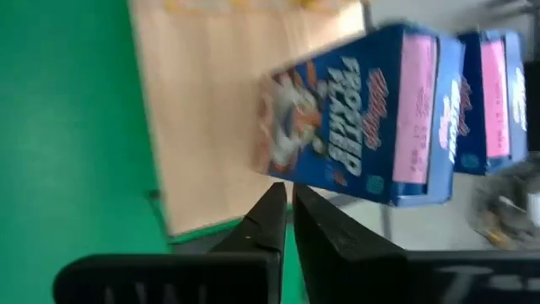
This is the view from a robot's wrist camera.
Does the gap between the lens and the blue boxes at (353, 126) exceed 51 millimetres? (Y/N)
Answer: Y
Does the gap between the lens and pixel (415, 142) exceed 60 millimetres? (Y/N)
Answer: Y
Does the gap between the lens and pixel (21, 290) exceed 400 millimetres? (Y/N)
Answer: N
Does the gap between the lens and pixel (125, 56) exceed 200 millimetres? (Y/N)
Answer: Y
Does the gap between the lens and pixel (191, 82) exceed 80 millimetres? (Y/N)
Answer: Y
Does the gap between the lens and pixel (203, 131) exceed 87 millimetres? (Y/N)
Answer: Y
